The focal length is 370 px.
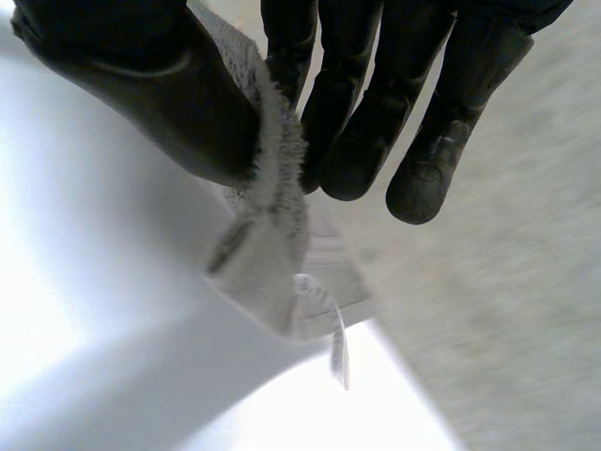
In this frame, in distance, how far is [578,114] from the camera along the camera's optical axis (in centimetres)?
50.0

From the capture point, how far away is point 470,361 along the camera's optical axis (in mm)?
588

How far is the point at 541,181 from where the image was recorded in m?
0.526

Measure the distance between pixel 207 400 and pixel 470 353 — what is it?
0.431 m

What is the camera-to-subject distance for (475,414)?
1.933 feet

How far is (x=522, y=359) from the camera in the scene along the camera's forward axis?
553 mm

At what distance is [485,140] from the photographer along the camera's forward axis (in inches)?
21.91

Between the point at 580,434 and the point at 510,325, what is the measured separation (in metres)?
0.171

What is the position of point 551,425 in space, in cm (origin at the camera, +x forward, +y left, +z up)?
(54.1, -37.6, -29.9)

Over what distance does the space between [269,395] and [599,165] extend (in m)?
0.521

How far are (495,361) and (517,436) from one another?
11.7cm

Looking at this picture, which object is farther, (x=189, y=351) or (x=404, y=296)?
(x=404, y=296)

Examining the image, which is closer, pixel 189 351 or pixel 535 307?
pixel 189 351

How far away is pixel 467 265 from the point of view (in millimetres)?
581

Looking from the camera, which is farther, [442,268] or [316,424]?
[442,268]

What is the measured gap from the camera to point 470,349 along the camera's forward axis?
587 millimetres

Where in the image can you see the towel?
(273, 244)

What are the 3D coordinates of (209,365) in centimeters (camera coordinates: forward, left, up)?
(38.6, 9.1, -14.9)
